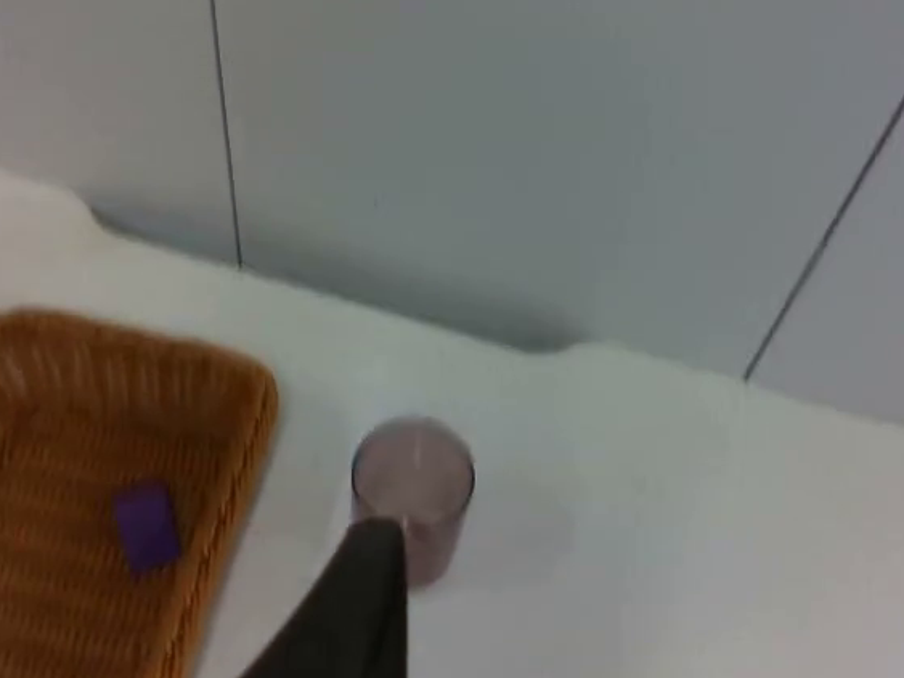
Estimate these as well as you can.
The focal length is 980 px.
Measured end to end, the purple block at <146, 521> is approximately 0.050 m.
The purple block at <146, 521> sits 0.579 m from the camera.
